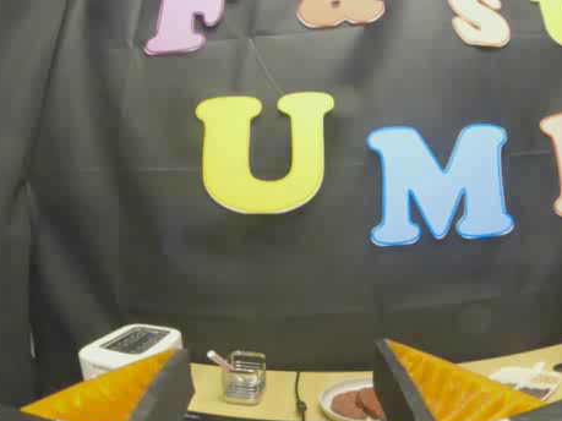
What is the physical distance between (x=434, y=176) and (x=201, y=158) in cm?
59.2

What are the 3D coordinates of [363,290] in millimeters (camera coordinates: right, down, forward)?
(203, 233, 952)

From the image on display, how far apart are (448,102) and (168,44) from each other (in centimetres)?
81.4

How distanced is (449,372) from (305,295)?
85.4 cm

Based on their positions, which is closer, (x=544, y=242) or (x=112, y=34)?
(x=544, y=242)

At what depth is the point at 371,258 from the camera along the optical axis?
3.113 feet

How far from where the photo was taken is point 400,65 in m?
0.934

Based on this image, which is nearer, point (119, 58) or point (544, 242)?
point (544, 242)

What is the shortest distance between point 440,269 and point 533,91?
62.7 centimetres

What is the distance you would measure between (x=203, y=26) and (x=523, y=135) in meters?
0.978

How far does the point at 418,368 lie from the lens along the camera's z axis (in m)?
0.134

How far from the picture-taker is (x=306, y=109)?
946 mm

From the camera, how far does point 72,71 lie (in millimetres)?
1010

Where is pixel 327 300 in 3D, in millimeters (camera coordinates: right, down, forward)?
(115, 260, 960)

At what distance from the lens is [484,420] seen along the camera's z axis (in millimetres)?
89

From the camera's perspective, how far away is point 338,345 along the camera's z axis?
3.150ft

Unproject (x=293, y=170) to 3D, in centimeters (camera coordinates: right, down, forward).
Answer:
(3.0, -11.0, 95.2)

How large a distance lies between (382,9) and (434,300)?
3.006 ft

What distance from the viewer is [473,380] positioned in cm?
11.8

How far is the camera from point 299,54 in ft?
3.167
